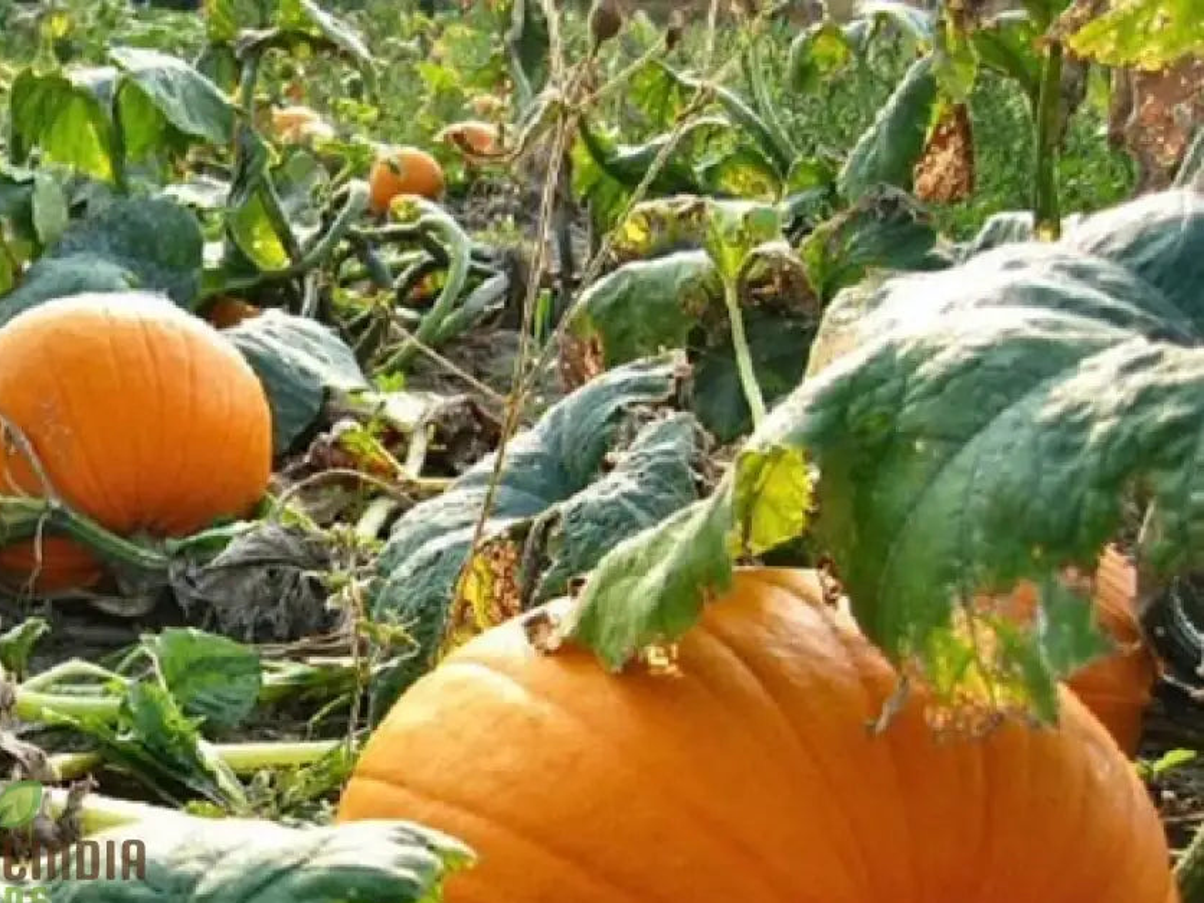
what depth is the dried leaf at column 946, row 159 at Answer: Around 311.4 cm.
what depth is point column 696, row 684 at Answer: Around 201.0 cm.
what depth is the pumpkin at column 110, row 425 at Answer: Around 303.0 cm.
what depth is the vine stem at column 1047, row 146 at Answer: Around 282.8 cm.
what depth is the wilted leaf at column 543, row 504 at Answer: Around 248.1 cm.
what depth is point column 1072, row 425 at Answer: Around 180.0 cm.
